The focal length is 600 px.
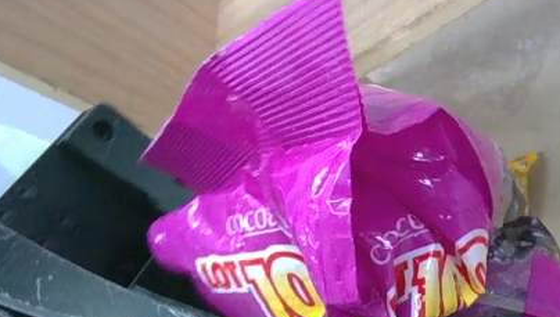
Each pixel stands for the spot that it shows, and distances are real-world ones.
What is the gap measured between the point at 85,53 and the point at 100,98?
0.032 metres

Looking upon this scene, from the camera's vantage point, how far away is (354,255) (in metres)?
0.105

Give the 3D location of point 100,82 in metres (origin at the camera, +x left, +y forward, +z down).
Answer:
(0.112, 0.424, -0.047)

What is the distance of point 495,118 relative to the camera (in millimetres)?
539

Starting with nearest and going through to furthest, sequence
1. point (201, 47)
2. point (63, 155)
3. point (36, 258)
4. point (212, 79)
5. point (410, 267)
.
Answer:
point (410, 267)
point (212, 79)
point (36, 258)
point (63, 155)
point (201, 47)

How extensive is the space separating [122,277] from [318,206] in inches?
4.64

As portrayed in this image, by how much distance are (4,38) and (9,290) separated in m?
0.246

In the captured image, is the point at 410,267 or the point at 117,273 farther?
the point at 117,273

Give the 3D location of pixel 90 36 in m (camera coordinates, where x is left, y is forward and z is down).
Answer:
(0.120, 0.436, -0.078)

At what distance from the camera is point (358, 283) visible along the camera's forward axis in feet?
0.342

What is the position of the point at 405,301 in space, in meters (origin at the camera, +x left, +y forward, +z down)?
(-0.023, 0.106, 0.026)

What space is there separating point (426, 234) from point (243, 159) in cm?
5.7

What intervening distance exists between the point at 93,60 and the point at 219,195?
288mm

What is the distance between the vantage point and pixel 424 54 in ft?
2.130

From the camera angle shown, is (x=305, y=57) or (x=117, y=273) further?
(x=117, y=273)

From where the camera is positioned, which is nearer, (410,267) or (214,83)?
(410,267)

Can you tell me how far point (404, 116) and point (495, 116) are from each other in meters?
0.456

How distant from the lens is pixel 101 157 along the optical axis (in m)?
0.221

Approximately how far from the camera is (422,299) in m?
0.107

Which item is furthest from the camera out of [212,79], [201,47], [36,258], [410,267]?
[201,47]

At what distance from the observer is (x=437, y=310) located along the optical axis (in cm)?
10.8

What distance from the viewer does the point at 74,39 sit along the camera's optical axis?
42.6cm

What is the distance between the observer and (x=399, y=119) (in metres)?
0.118
